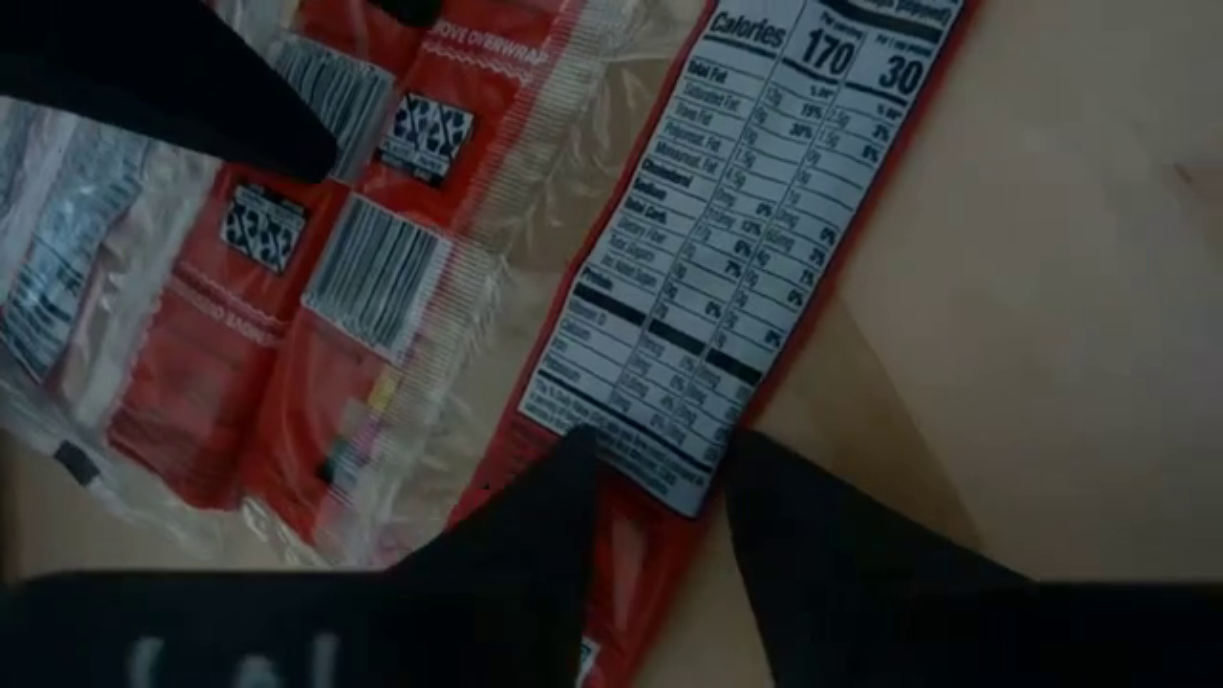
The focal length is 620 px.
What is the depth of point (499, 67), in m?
0.131
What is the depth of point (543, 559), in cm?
6.2
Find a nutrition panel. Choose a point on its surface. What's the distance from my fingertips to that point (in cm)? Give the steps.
Where the fingertips would meet: pixel (672, 458), depth ≈ 11.0 cm
Nutrition panel: pixel (673, 492), depth ≈ 10.6 cm
Ahead = object depth - fingertip depth = 10.6 - 11.0 = -0.4 cm
Right of the fingertips ≈ 0.0 cm
Down from the fingertips ≈ 0.5 cm
Total distance = sqrt(ahead^2 + right^2 + down^2) = sqrt((-0.4)^2 + 0.0^2 + 0.5^2) = 0.6 cm
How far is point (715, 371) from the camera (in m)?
0.107
